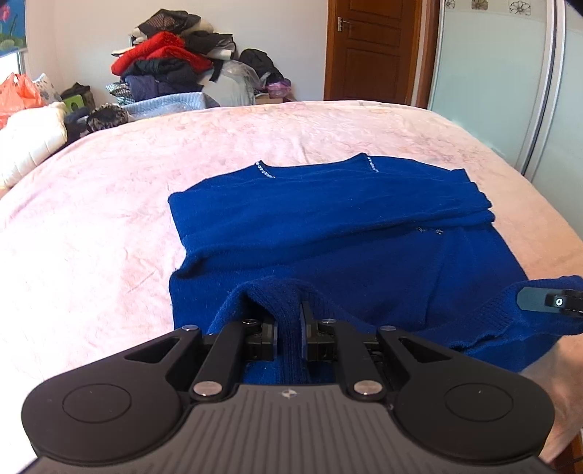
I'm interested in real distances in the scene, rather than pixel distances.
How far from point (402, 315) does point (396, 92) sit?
8.889 feet

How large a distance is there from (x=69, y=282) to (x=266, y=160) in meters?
0.36

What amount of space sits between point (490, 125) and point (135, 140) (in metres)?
1.29

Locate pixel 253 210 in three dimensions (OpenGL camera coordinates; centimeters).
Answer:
(-4.3, 3.9, -32.6)

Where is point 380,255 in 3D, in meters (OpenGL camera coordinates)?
(0.098, -0.013, -0.280)

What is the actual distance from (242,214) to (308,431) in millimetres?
289

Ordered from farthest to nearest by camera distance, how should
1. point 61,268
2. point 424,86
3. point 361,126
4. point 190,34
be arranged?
point 190,34 → point 424,86 → point 361,126 → point 61,268

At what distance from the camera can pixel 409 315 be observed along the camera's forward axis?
224 millimetres

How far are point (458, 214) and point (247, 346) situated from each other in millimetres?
361

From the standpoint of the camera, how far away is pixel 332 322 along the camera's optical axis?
4.09 inches

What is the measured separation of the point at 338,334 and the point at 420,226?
0.908 ft

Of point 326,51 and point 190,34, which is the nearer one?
point 190,34

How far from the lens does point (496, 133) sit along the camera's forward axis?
0.82 meters

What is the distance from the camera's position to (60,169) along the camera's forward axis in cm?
45.9

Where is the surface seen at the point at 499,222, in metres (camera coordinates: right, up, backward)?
(0.339, 0.033, -0.340)

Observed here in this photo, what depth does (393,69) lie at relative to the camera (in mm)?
2071

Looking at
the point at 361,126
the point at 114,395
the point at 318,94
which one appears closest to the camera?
the point at 114,395

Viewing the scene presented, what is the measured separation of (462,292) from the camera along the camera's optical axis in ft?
0.80

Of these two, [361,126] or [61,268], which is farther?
[361,126]

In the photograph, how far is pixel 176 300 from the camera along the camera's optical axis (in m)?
0.22

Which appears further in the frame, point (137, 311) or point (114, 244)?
point (114, 244)

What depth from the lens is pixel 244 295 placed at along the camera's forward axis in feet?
0.41

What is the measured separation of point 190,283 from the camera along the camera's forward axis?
238mm
